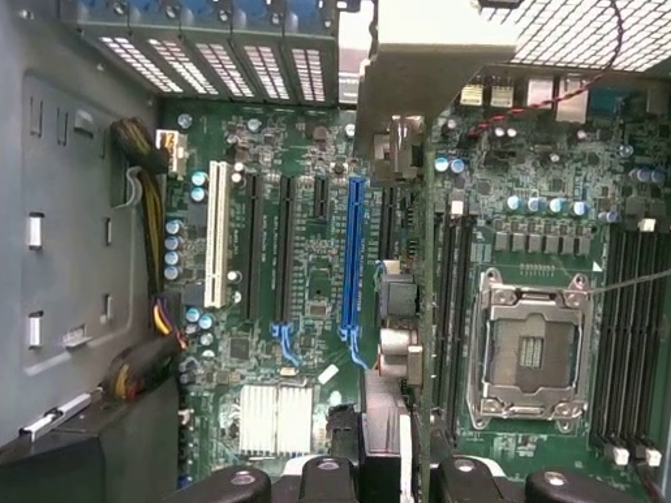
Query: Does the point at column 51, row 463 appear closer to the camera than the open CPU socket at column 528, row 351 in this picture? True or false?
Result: True
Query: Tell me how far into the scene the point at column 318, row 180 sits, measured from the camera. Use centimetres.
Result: 30.7 centimetres
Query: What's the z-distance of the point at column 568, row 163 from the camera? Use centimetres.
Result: 31.4 centimetres
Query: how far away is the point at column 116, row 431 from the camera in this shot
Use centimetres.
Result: 22.1 centimetres
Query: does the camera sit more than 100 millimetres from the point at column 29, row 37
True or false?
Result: True
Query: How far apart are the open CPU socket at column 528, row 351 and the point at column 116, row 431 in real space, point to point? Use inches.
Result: 9.3 inches
